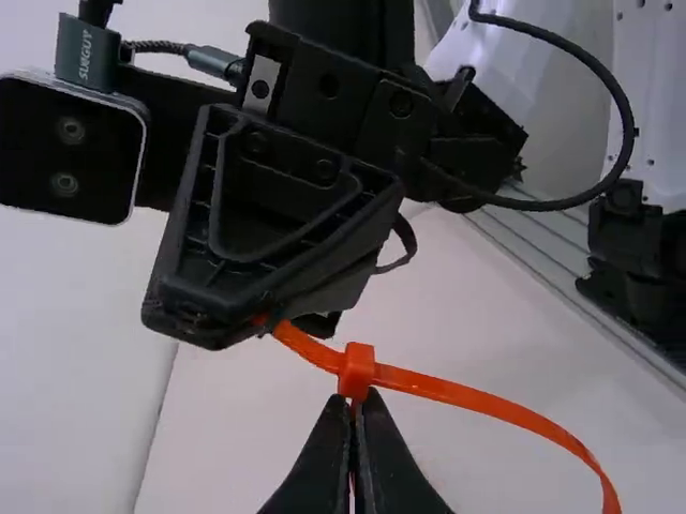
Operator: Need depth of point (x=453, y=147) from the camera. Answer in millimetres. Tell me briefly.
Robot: Looks like 217 mm.
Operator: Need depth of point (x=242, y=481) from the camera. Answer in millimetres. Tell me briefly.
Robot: Looks like 542 mm.
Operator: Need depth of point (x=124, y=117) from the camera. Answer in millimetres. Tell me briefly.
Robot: Looks like 137 mm.
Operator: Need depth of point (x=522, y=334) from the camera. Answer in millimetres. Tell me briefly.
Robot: Looks like 547 mm.
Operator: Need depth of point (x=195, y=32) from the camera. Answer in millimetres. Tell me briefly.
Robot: Looks like 720 mm.
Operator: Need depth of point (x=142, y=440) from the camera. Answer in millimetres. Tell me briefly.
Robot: Looks like 685 mm.
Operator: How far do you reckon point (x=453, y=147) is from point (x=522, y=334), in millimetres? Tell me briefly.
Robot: Close to 403 mm.
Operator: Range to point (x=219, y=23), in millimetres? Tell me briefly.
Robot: That's 721 mm.
